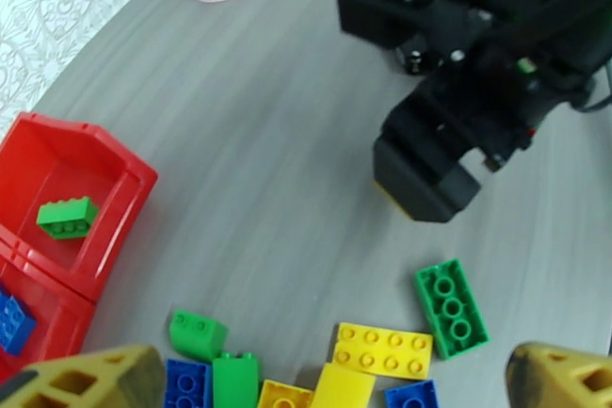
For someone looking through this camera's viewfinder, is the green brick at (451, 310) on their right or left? Right
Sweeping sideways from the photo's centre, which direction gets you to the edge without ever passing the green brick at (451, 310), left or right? Left
